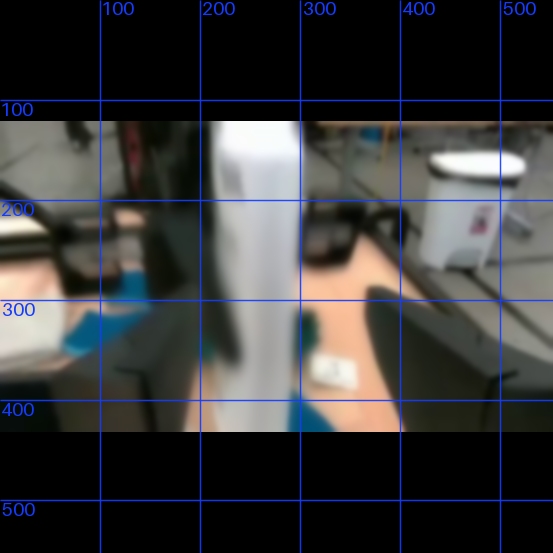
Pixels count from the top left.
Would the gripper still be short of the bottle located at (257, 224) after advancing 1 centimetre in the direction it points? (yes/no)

Yes

